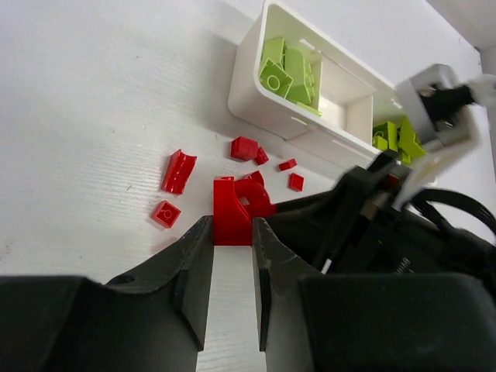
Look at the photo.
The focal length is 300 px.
To stop the green block at pixel 274,79 from being pushed sideways into the red two-stud brick at pixel 166,213, which side of the green block at pixel 274,79 should a stopper go on, left or right, as the camera sees it? Answer: left
Excluding the object nearer the left edge of the view, which one remains, the green block at pixel 274,79 or the red two-stud brick at pixel 166,213? Answer: the green block
